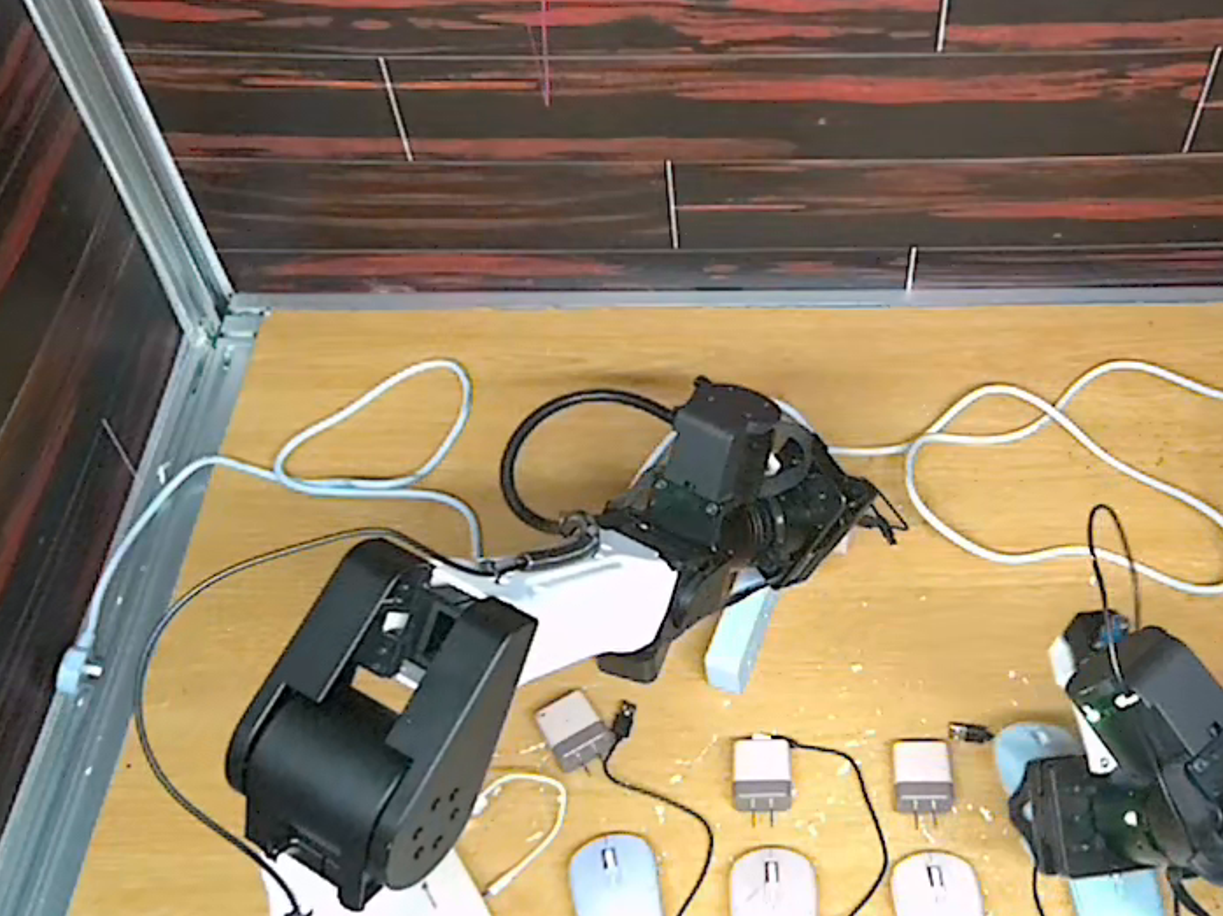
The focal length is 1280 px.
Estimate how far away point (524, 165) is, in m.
1.126
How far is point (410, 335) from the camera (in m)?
1.223
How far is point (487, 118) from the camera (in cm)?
106.2
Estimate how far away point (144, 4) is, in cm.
101.4
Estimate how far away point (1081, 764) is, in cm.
73.9
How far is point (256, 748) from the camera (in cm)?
54.3
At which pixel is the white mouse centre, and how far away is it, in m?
(615, 881), 0.847 m
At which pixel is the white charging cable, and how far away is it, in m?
(561, 827), 0.897 m
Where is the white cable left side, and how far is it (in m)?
(79, 669), 1.014 m
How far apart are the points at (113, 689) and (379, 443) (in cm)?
28.1
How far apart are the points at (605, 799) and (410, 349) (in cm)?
49.3
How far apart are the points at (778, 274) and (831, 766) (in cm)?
50.4
